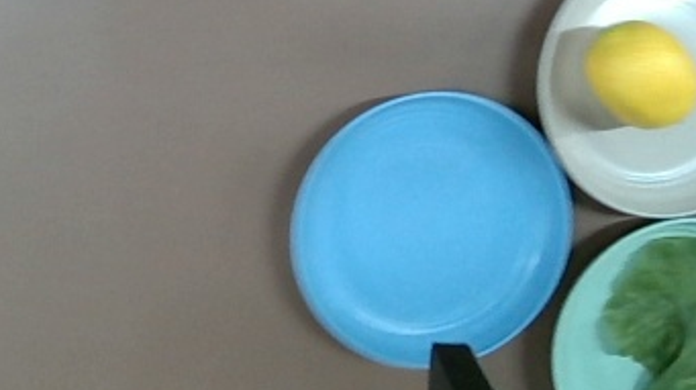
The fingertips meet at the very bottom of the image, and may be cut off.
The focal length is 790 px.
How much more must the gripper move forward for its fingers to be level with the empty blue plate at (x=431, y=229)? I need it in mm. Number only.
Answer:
392
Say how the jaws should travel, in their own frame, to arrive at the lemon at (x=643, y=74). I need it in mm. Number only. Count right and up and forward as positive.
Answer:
[+264, +37, +345]
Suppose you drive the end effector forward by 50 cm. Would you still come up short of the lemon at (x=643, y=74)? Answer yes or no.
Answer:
No
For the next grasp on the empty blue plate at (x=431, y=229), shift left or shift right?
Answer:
right
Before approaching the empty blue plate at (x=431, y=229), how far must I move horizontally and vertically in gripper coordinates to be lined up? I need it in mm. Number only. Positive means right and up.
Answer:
[+141, -77]
